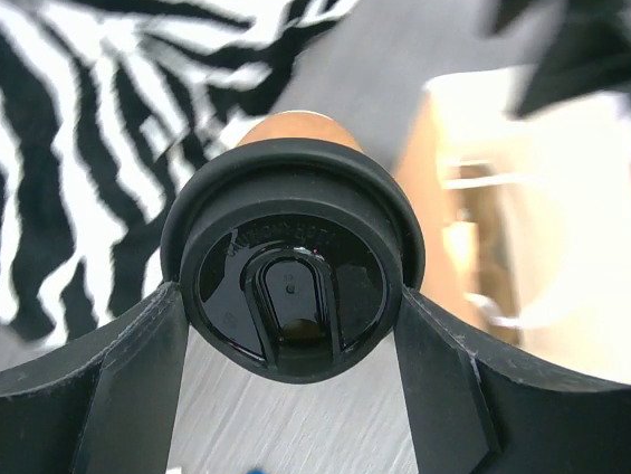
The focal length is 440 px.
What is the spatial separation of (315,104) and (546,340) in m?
0.38

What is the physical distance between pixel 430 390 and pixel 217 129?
0.48m

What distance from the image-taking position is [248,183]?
128 millimetres

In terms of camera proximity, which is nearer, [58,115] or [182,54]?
[58,115]

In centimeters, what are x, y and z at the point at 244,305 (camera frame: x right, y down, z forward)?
(-2.3, 2.2, 14.1)

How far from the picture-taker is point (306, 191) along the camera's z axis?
0.12m

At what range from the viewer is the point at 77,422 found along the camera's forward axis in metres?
0.07

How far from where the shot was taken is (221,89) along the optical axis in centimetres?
48.9

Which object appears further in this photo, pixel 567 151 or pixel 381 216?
pixel 567 151

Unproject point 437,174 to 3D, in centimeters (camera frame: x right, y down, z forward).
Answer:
(8.6, -4.4, 31.3)

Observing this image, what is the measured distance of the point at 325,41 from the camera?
1.933 ft

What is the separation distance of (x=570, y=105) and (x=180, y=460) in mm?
548

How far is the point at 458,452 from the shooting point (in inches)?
3.31

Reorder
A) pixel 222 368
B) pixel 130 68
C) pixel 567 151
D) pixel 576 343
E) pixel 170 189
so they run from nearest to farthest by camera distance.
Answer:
1. pixel 567 151
2. pixel 576 343
3. pixel 130 68
4. pixel 170 189
5. pixel 222 368

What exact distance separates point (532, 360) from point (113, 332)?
86 millimetres

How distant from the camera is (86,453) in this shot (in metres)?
0.07

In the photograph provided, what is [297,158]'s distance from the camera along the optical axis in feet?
0.42

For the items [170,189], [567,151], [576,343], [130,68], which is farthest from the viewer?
[170,189]

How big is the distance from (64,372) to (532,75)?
0.873 feet

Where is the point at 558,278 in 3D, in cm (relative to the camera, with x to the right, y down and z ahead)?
(21.9, 3.8, 39.9)

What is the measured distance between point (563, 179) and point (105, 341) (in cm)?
37.7

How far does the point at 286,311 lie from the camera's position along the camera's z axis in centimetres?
14.6

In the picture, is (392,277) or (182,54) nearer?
(392,277)
